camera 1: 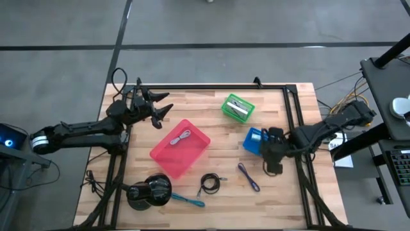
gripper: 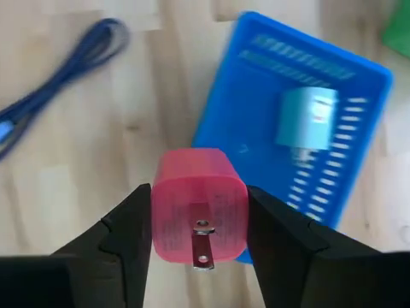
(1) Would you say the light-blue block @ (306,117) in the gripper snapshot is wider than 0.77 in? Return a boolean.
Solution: true
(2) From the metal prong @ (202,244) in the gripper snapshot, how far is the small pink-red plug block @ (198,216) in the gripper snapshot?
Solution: 0.3 in
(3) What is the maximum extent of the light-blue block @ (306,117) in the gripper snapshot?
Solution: 2.3 in
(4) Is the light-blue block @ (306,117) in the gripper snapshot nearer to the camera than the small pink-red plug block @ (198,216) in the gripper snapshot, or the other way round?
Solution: the small pink-red plug block
